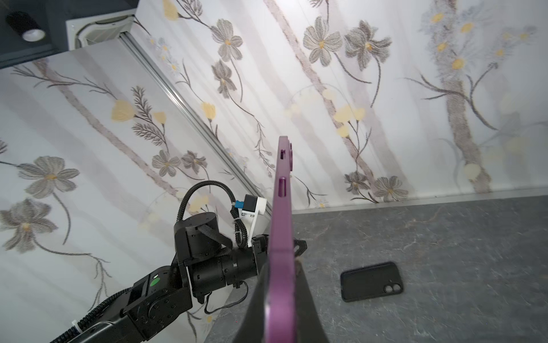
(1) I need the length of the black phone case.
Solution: 0.15 metres
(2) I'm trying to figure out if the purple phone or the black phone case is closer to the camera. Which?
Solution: The purple phone
